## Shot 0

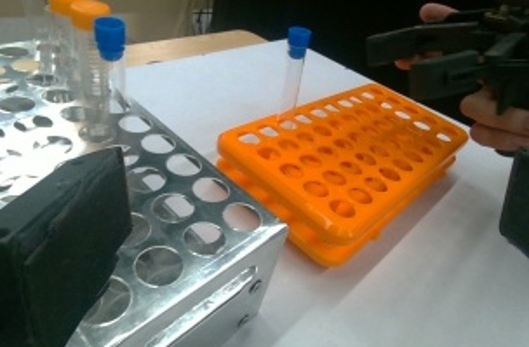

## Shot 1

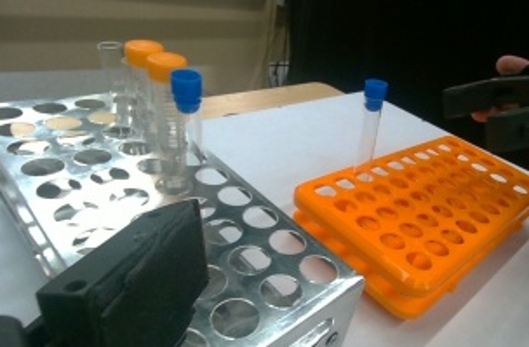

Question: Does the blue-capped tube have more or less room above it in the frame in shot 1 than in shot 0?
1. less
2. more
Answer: 2. more

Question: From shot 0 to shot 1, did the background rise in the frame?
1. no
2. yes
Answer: 1. no

